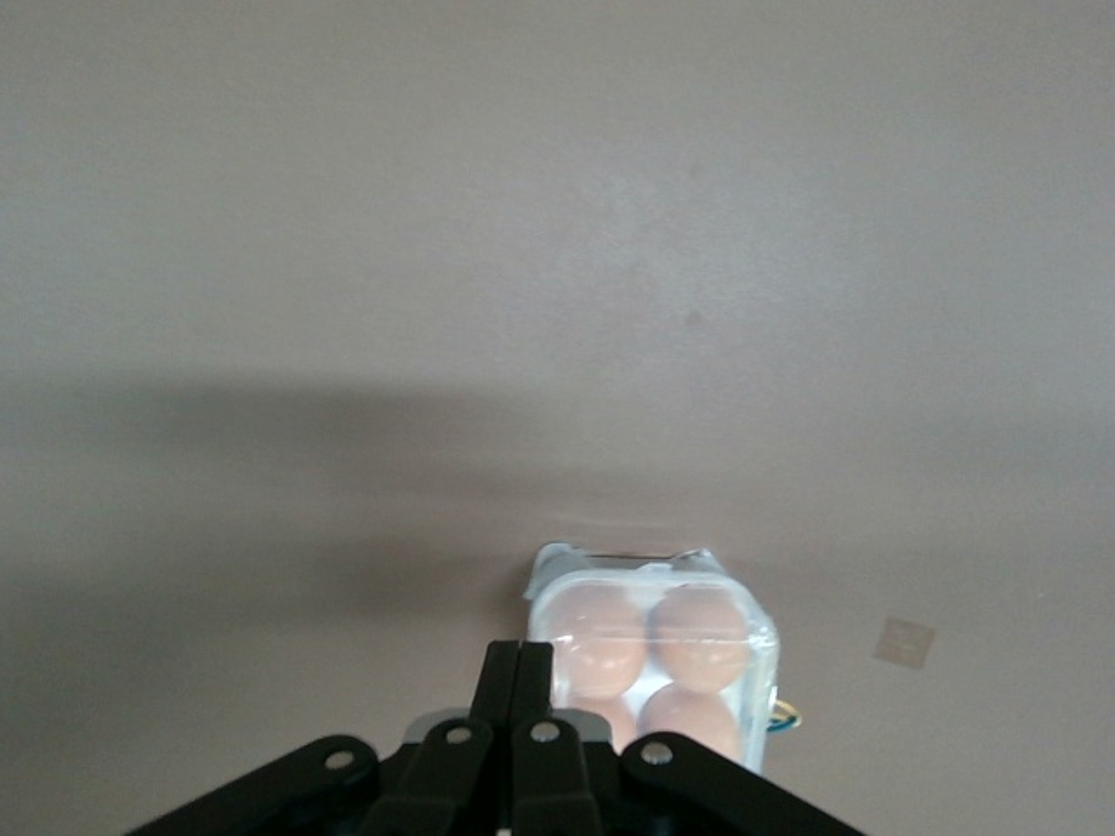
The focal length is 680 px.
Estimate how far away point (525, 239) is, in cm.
29.7
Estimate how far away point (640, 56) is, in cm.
29.2
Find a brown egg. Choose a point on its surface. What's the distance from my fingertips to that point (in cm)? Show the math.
Where the fingertips would meet: pixel (520, 680), depth ≈ 16.4 cm
Brown egg: pixel (699, 627), depth ≈ 27.2 cm
Ahead = object depth - fingertip depth = 27.2 - 16.4 = 10.8 cm
Right of the fingertips ≈ 6.5 cm
Down from the fingertips ≈ 1.9 cm
Distance = sqrt(ahead^2 + right^2 + down^2) = sqrt(10.8^2 + 6.5^2 + 1.9^2) = 12.7 cm
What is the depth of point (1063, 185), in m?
0.32
